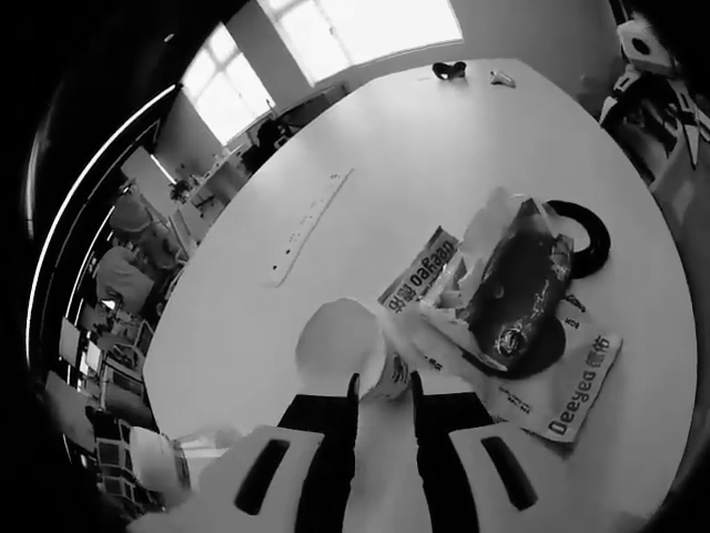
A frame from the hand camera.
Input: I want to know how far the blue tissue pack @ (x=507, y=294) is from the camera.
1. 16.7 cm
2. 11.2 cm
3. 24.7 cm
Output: 1
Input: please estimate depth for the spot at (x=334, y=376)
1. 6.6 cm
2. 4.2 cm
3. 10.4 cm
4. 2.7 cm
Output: 3
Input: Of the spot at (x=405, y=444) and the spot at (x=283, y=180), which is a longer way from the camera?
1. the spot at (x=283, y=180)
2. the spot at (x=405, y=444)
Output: 1
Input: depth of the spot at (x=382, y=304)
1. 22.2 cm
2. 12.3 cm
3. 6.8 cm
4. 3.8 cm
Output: 1
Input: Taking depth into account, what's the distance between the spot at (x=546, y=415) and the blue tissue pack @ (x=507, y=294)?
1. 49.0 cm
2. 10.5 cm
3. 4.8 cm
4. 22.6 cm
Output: 2
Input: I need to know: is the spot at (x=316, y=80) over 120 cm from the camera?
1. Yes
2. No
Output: 1
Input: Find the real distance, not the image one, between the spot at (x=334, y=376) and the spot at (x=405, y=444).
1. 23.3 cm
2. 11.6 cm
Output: 2
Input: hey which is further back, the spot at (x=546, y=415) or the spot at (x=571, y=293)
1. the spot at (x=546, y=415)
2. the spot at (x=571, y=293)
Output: 2
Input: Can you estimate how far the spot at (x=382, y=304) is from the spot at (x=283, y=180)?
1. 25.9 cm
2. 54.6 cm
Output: 2
